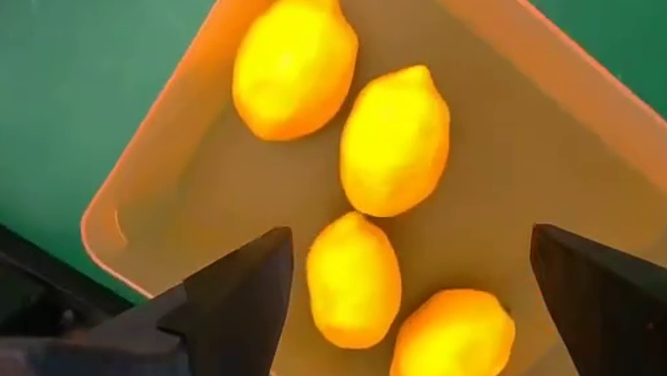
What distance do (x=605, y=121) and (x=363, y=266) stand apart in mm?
151

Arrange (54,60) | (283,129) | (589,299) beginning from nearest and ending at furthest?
(589,299) < (283,129) < (54,60)

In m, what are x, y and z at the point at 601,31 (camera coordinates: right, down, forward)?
(0.138, -0.081, 0.205)

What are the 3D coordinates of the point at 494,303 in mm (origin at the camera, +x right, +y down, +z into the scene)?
(83, 60, 216)

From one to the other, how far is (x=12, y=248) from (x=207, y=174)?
0.105m

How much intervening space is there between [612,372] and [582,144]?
181 mm

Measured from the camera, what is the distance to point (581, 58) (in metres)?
0.209

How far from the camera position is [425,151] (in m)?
0.180

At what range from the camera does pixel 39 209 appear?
264 mm

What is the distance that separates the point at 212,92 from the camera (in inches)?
9.21

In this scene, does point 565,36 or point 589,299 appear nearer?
point 589,299

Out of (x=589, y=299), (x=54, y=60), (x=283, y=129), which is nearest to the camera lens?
(x=589, y=299)

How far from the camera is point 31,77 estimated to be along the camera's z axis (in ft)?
0.794

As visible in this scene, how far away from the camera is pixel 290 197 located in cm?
24.6

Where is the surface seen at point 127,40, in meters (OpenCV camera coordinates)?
(-0.108, -0.078, 0.231)

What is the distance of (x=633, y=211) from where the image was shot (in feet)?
0.749

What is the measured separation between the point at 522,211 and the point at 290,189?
131mm

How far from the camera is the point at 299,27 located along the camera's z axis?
177 mm

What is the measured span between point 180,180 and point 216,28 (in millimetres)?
86

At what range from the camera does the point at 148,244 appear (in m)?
0.263

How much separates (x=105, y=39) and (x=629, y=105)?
28.0cm

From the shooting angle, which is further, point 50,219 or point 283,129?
point 50,219
